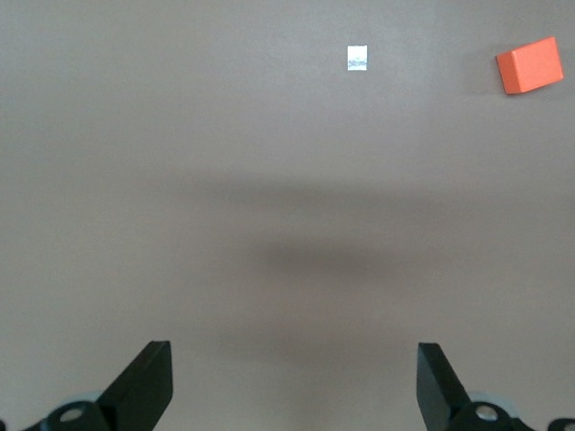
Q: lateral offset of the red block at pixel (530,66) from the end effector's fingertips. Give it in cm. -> 24.5cm to the right, roughly.
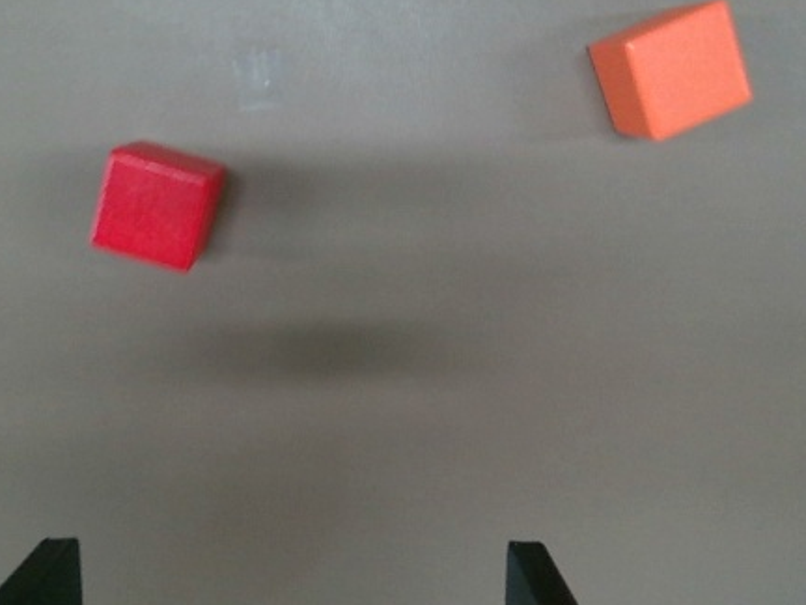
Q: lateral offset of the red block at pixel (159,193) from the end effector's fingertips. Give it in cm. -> 7.7cm to the left, roughly.
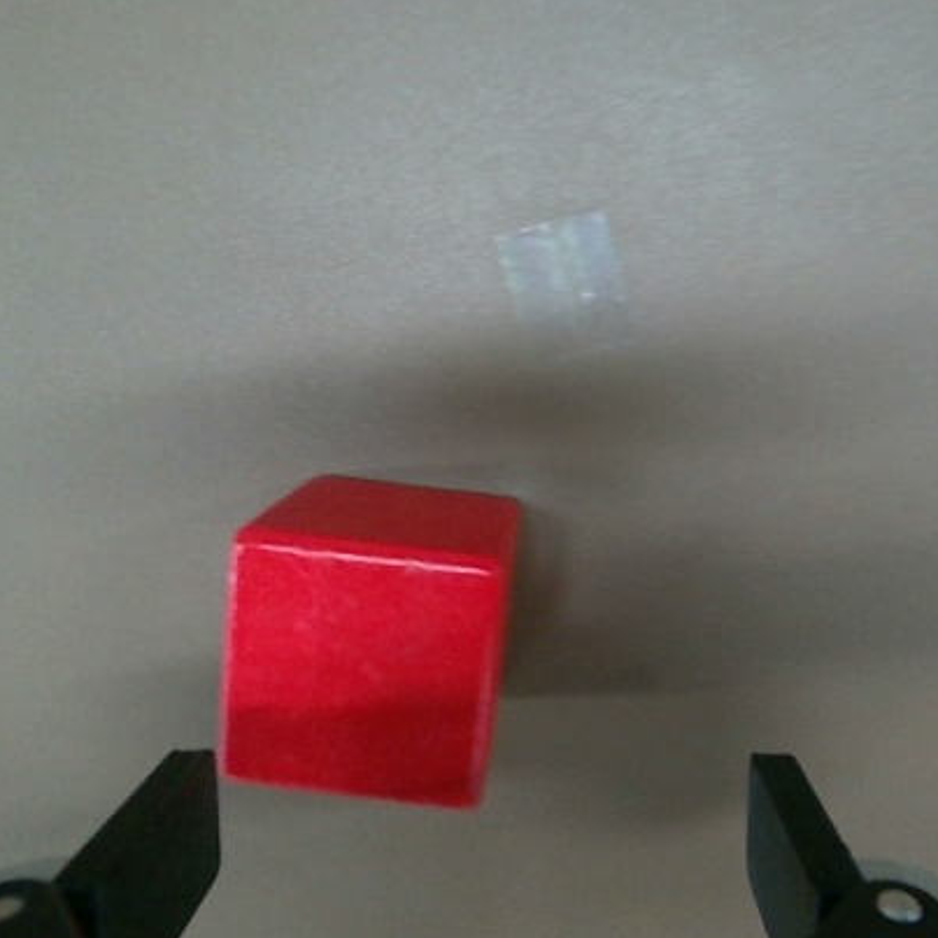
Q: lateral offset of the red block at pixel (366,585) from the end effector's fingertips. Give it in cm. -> 2.0cm to the left, roughly.
